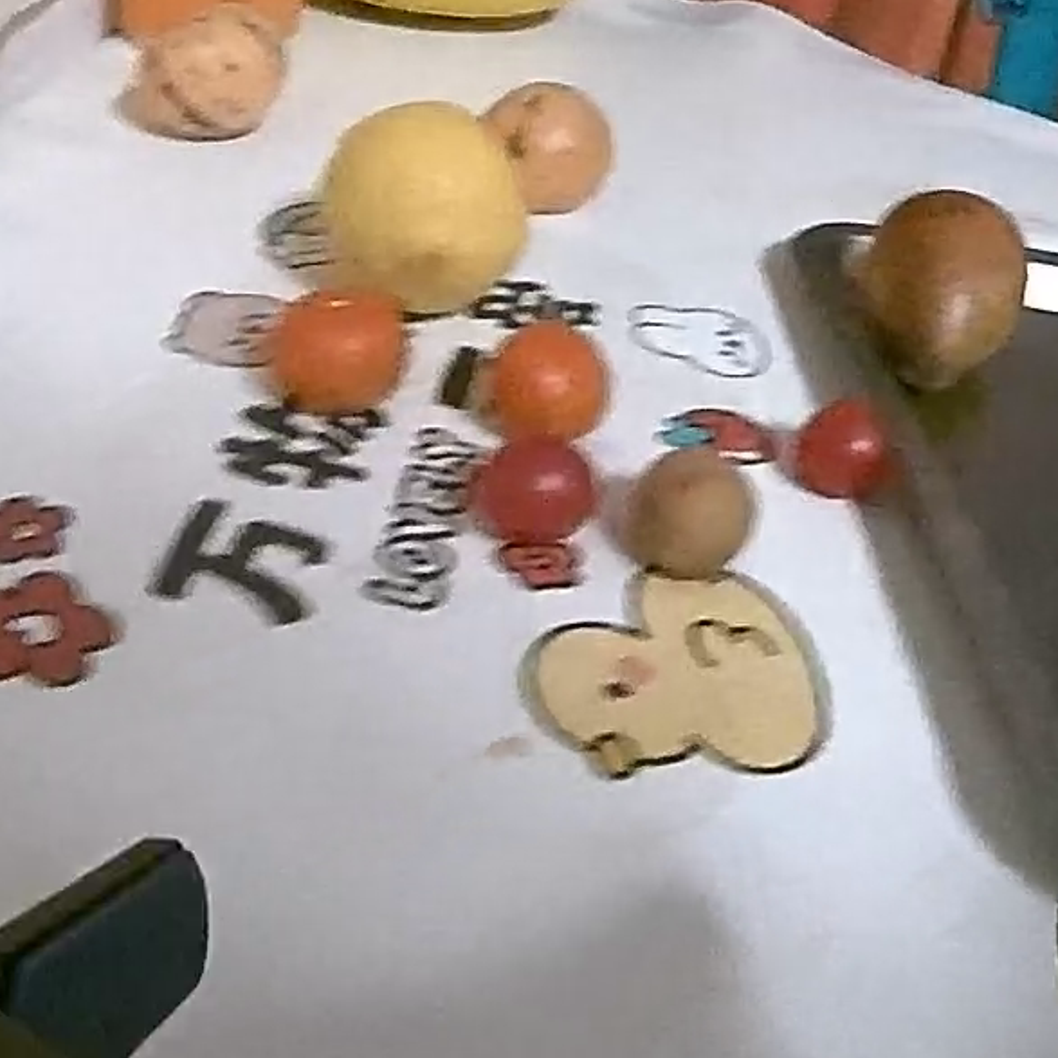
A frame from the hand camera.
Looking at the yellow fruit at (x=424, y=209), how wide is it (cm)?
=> I'd estimate 5.0 centimetres.
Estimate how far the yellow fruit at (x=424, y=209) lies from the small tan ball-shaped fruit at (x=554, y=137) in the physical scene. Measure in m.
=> 0.103 metres
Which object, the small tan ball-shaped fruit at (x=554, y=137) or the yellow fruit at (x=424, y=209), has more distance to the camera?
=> The farther one is the small tan ball-shaped fruit.
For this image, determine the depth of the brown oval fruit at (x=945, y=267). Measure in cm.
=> Close to 37.2 centimetres.
